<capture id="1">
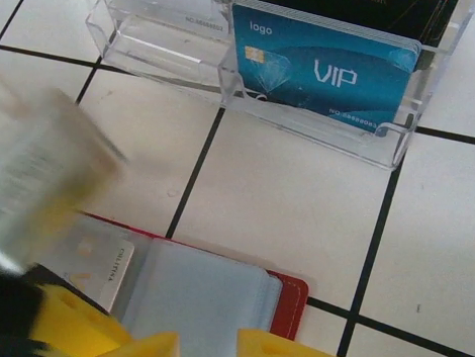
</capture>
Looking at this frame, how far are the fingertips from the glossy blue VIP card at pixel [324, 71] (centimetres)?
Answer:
Roughly 14.7 cm.
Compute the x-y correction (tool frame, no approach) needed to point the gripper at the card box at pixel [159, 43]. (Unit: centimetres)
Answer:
2.8 cm to the left, then 5.1 cm up.
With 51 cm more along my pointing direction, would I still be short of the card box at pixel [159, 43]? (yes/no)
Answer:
No.
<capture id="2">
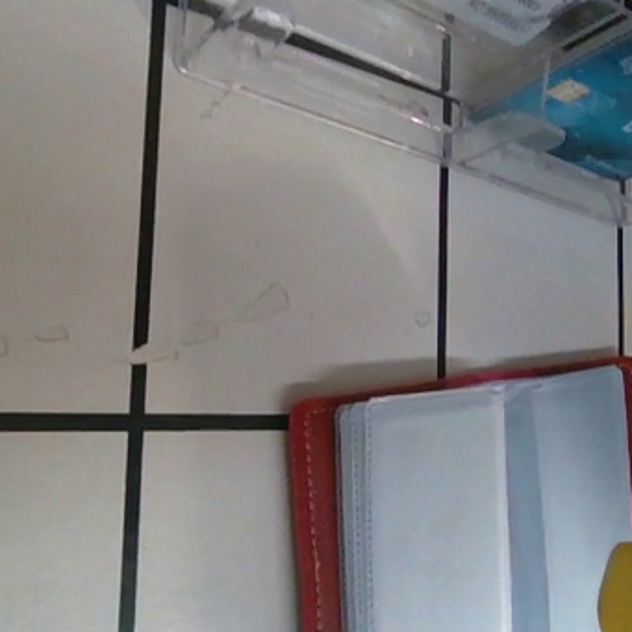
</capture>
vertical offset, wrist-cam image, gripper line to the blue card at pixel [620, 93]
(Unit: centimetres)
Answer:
3.5 cm up.
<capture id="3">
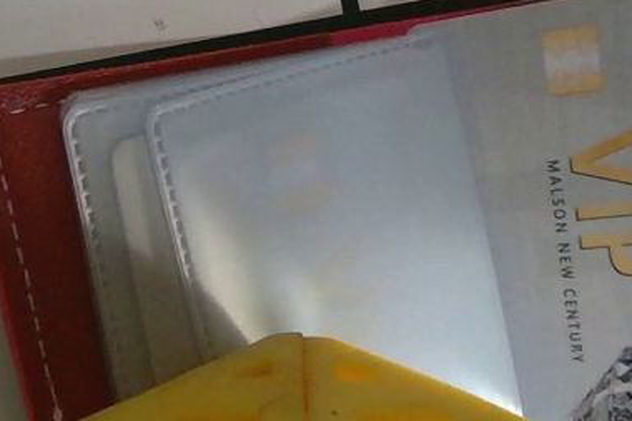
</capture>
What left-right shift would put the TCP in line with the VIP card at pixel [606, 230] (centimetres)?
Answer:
5.3 cm to the right.
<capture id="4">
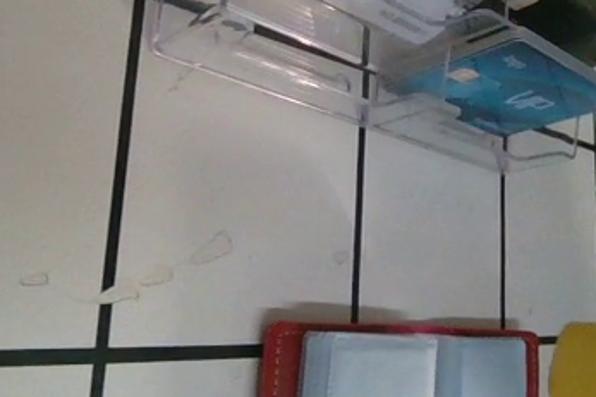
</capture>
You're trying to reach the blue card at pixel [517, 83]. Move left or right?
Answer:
Right.
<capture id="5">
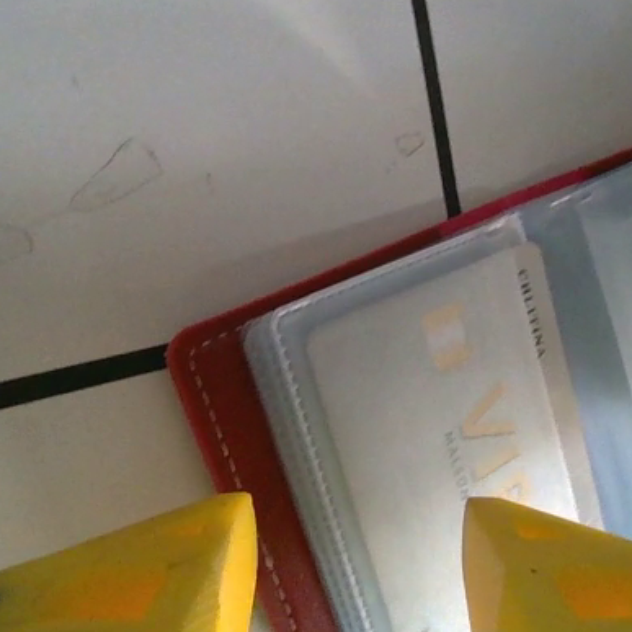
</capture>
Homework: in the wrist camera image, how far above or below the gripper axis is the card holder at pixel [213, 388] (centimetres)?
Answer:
1.3 cm up.
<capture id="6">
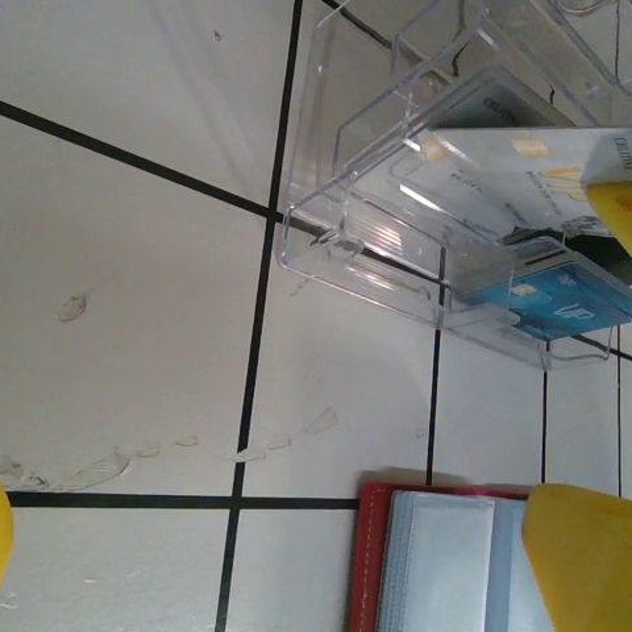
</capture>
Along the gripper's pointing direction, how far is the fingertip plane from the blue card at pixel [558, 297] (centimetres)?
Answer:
Roughly 14.4 cm.
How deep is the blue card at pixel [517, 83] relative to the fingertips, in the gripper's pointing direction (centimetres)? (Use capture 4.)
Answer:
Roughly 15.7 cm.
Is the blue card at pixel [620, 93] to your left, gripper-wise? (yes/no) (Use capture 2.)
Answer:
No.
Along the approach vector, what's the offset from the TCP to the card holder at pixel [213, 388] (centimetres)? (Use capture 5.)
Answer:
Roughly 1.7 cm.
